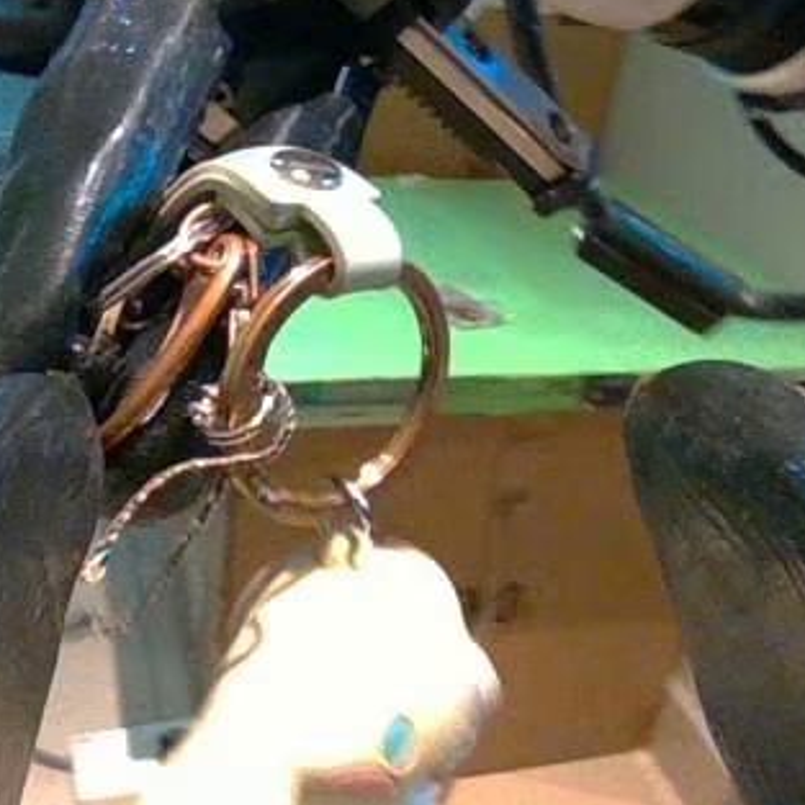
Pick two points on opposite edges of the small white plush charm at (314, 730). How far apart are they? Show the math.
Actual size ≈ 2.6 cm
Opposite edges: (219, 679), (427, 791)
Size in pixels = √((427 − 219)² + (791 − 679)²) = 236 px
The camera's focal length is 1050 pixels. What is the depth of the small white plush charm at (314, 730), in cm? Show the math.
Depth = focal length × actual size ÷ size in pixels = 1050 × 2.6 ÷ 236 = 11.6 cm
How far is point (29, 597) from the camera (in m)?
0.083
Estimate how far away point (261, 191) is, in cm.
10.5
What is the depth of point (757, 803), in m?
0.080
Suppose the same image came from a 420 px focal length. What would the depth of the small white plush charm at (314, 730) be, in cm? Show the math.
Depth = focal length × actual size ÷ size in pixels = 420 × 2.6 ÷ 236 = 4.6 cm
